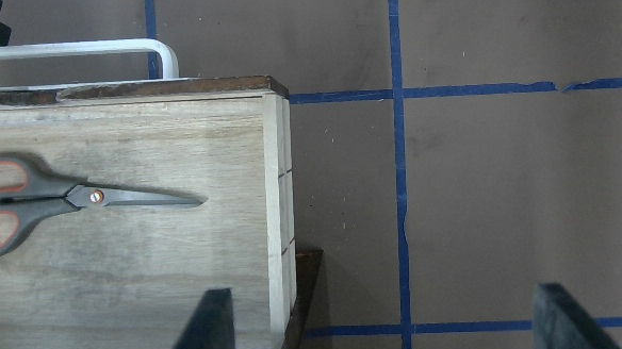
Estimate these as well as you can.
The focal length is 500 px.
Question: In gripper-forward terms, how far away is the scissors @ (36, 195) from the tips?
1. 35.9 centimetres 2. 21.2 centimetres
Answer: 2

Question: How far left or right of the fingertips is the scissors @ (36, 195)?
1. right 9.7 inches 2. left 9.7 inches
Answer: 2

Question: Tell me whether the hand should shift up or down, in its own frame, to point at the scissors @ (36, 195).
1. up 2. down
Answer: 2

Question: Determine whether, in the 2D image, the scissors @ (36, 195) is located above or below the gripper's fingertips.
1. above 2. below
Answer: 1

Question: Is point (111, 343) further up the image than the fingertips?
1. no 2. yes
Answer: 1

